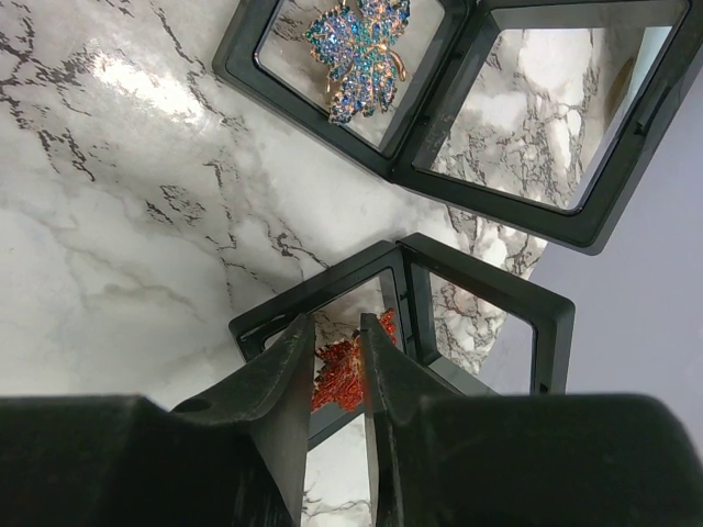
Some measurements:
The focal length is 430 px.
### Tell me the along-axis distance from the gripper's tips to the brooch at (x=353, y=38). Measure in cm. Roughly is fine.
approx. 4 cm

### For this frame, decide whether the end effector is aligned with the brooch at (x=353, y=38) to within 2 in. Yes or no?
no

